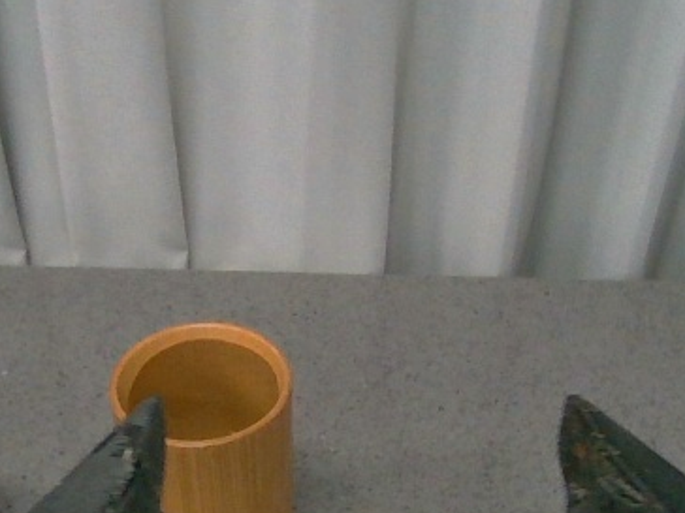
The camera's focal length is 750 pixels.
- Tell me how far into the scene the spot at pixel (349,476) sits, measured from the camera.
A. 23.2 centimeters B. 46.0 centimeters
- B
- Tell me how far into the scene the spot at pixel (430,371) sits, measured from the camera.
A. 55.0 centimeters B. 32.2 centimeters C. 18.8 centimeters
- A
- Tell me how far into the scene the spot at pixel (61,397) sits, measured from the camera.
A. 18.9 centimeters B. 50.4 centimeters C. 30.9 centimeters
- B
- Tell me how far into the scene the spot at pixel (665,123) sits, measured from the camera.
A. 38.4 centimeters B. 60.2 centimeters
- B
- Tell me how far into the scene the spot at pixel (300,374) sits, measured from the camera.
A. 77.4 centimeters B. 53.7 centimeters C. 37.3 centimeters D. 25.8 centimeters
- B
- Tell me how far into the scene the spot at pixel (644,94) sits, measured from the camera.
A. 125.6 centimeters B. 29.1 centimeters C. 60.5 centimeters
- C
